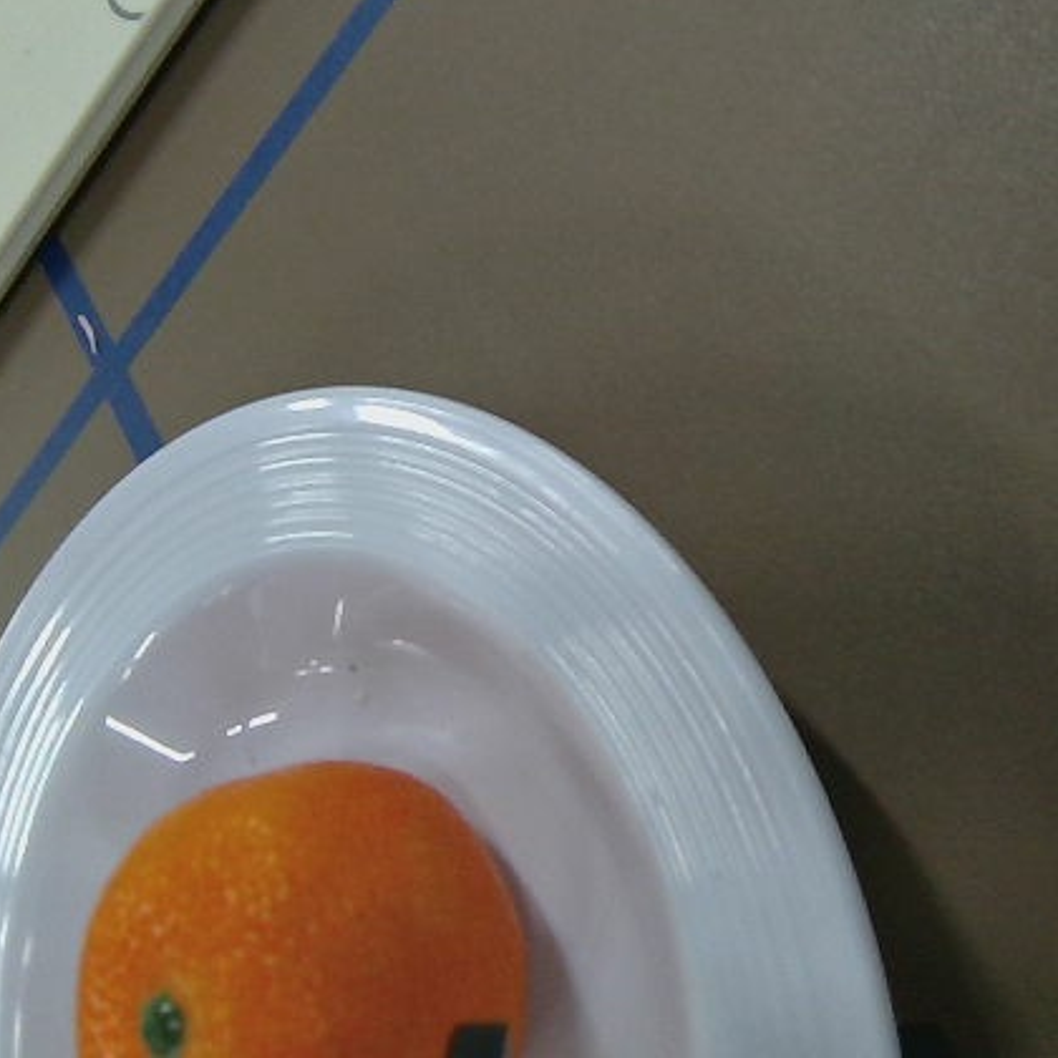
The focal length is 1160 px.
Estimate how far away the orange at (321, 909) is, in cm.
17.3
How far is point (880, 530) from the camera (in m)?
0.19
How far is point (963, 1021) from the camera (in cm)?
16.6
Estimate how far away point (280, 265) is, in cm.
27.9
